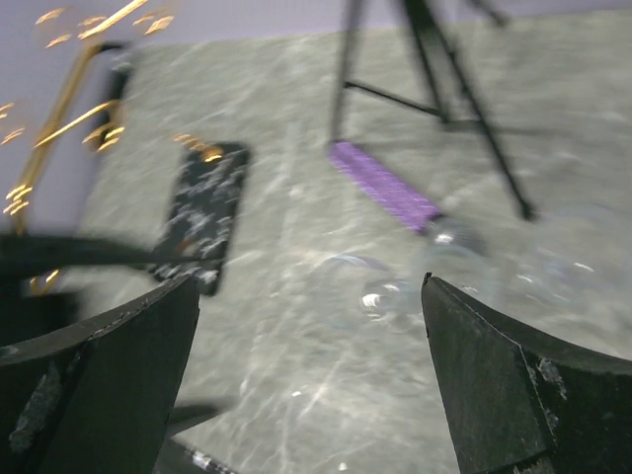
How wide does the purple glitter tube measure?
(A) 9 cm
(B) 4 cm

B

